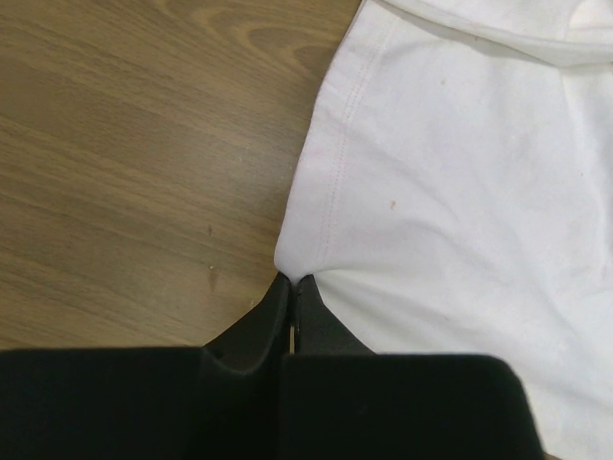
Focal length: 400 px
Tell me the distance from the viewpoint to the point at (188, 113). Give it in mm. Roughly is fine.
Answer: 211
How far from the camera would you say the point at (159, 31) is (mm)? Roughly is fine.
Answer: 207
How long would a straight line from the point at (11, 29) to the point at (188, 113) be (mm)? Roughly is fine.
Answer: 97
